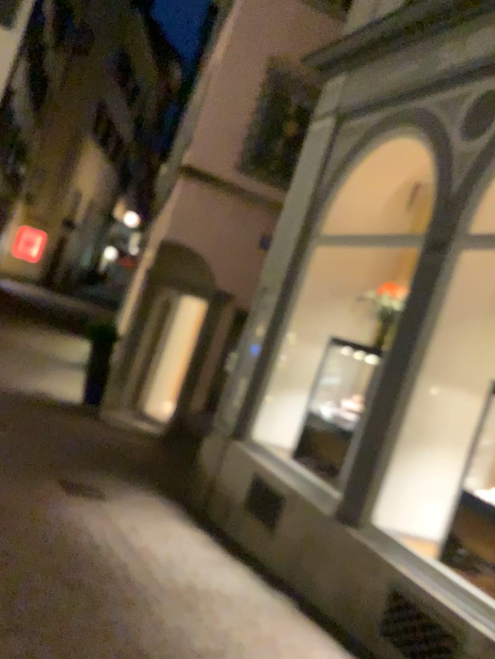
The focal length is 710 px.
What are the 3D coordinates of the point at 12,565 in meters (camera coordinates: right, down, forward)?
(-1.28, 1.28, 3.91)

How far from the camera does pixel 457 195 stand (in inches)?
188

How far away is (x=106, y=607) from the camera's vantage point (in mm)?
3705

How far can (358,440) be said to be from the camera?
195 inches

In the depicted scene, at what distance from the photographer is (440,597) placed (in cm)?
379

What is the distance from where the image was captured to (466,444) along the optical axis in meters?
4.87

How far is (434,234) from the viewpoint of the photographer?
16.0 ft

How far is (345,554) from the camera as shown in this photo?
4.66 metres

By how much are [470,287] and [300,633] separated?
2483 millimetres

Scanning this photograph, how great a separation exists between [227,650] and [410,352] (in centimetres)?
225

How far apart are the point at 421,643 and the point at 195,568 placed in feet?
5.60

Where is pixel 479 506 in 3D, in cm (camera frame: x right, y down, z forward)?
(137, 104, 414)

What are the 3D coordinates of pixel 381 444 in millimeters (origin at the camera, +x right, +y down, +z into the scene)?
(898, 768, 4731)

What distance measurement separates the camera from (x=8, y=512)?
186 inches

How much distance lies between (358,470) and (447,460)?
62 cm

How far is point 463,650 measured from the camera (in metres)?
3.48
